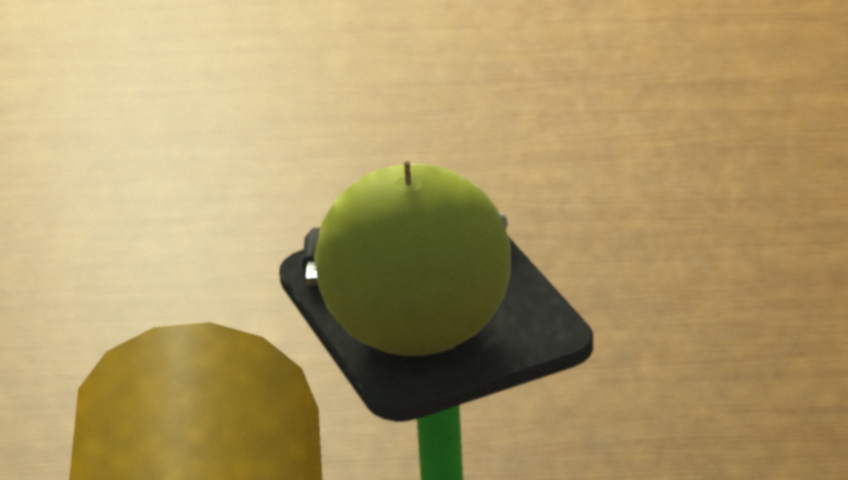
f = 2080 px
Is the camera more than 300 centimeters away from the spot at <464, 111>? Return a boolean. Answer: false
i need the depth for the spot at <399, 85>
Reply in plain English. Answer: About 146 centimeters from the camera.
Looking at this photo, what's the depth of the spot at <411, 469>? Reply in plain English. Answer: Approximately 112 centimeters.
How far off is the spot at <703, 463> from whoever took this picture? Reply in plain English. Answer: Maybe 111 centimeters.
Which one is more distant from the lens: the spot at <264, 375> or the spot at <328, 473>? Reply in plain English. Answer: That's the spot at <328, 473>.
